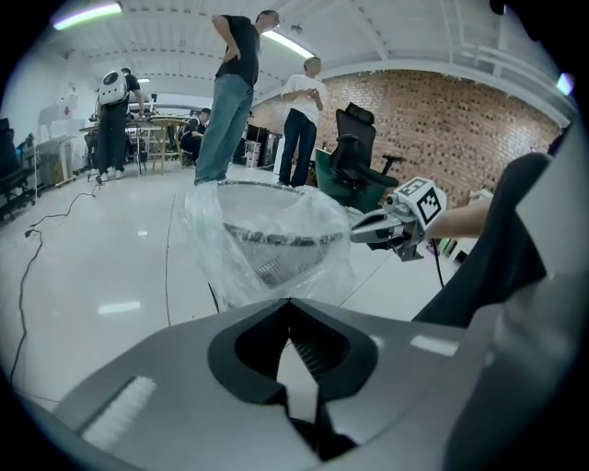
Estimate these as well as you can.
Give the 3D distance separating point column 367, row 133 and point column 400, row 281. Report lengths in cm. Don't use digits. Answer: One hundred forty-nine centimetres.
Let me know the depth of point column 293, row 352. Report lengths in cm. Don't use digits. Answer: Twenty-five centimetres.
depth of point column 197, row 293
Report lengths in cm. Don't use digits. Answer: Thirty centimetres.
what depth is point column 367, row 133 at
Report lengths in cm. Don't use digits. Answer: One hundred nineteen centimetres.
farther from camera: point column 400, row 281 or point column 238, row 109? Answer: Point column 238, row 109.
What's the depth to point column 253, row 197 (cm)? Don't use digits. Answer: Thirty centimetres.
Is point column 372, row 189 nearer than 350 centimetres to the camera or not? Answer: Yes.
If I drew a straight line from point column 253, row 197 to point column 197, row 293, how long would it be (cm)? Don't use digits. Answer: Twenty-eight centimetres.
